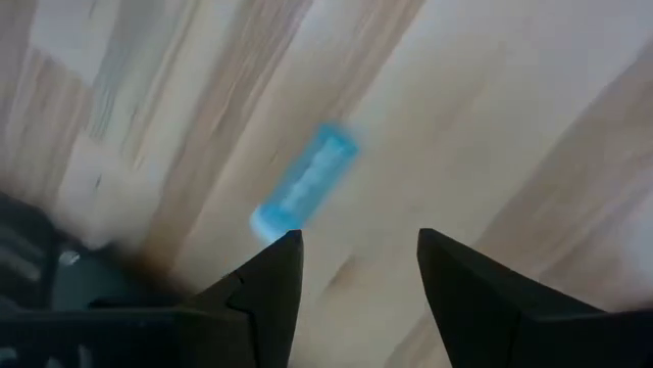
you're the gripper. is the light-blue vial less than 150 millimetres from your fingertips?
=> yes
